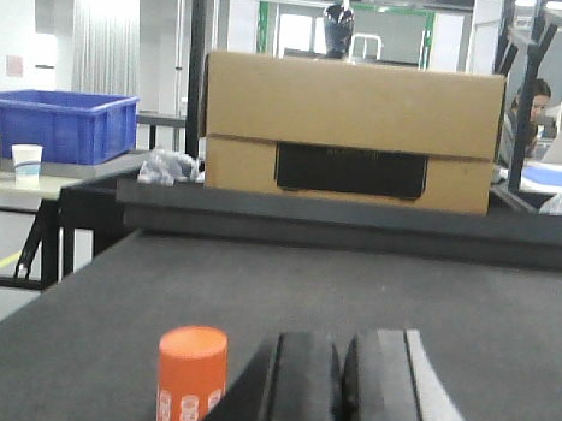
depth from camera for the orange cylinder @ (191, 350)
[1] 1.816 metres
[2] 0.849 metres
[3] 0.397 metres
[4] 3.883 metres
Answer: 3
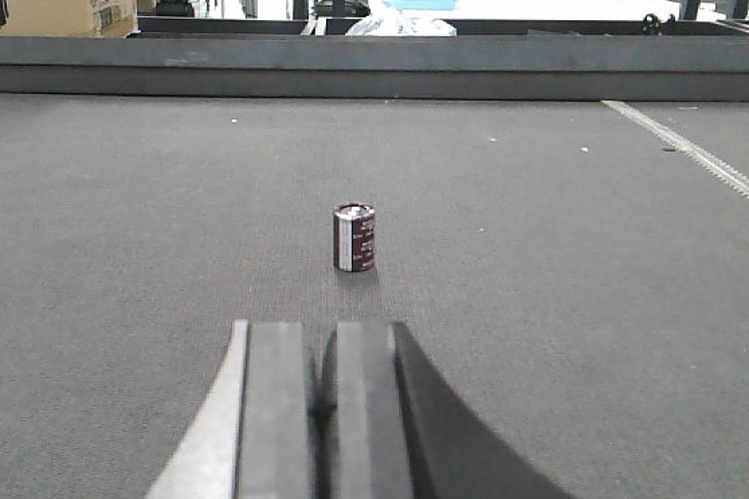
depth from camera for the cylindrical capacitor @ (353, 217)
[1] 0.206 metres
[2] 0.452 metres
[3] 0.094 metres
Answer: 2
